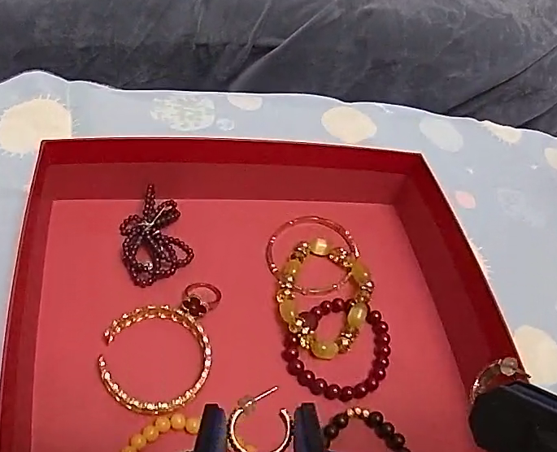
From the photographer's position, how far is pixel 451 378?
269 millimetres

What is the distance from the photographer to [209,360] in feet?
0.777

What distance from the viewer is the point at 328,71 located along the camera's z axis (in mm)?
870

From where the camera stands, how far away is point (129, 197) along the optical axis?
30.7 cm

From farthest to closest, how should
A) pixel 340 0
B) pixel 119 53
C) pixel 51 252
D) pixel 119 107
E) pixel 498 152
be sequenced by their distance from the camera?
1. pixel 340 0
2. pixel 119 53
3. pixel 498 152
4. pixel 119 107
5. pixel 51 252

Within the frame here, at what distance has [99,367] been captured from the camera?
0.730ft

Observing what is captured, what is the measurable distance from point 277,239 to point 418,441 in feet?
0.484

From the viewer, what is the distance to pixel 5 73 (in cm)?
69.0

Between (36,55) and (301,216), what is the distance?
59.6cm

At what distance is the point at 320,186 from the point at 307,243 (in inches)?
1.82

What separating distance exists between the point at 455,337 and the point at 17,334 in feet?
0.778

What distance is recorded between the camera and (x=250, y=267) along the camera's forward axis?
11.54 inches

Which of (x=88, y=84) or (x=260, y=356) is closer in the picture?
(x=260, y=356)

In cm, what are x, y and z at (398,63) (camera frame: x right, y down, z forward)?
(22.3, -30.7, 88.2)

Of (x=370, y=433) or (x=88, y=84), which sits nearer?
(x=370, y=433)

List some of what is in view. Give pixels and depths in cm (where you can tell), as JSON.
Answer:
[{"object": "red box", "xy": [452, 246], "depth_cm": 28.9}, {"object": "gold hoop earring", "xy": [257, 434]}]

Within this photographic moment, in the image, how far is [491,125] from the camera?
491 millimetres

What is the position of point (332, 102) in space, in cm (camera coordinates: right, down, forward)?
(4.9, -11.1, 43.9)
